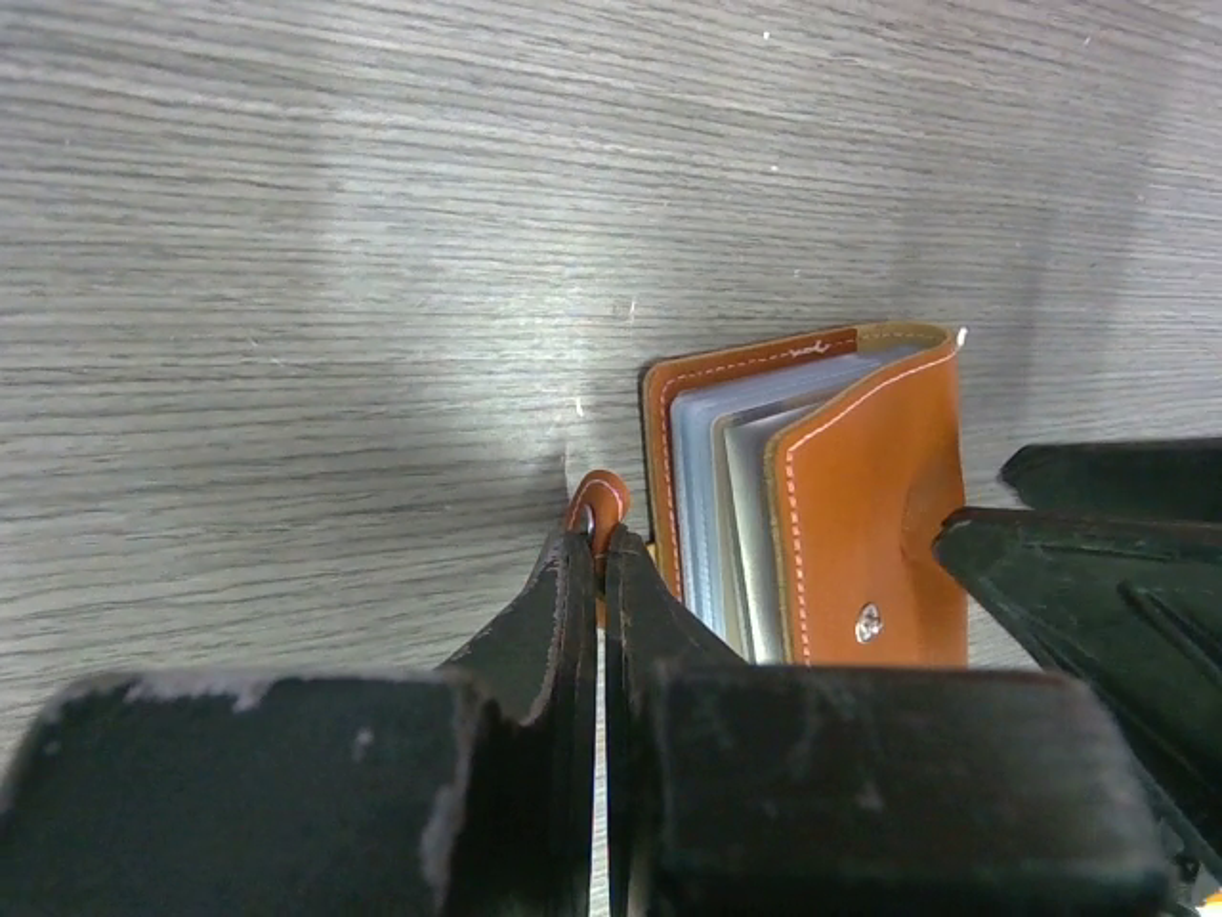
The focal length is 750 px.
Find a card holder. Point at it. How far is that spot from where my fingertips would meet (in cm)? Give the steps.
Where the fingertips would meet: pixel (596, 554), depth ≈ 14.9 cm
Card holder: pixel (842, 507), depth ≈ 14.5 cm
Ahead = object depth − fingertip depth = 14.5 − 14.9 = -0.4 cm
Right of the fingertips ≈ 4.8 cm
Down from the fingertips ≈ -1.0 cm
Distance = √(ahead² + right² + down²) = √((-0.4)² + 4.8² + (-1.0)²) = 4.9 cm
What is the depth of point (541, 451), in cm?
15.2
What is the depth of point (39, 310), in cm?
10.9
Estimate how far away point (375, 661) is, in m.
0.15
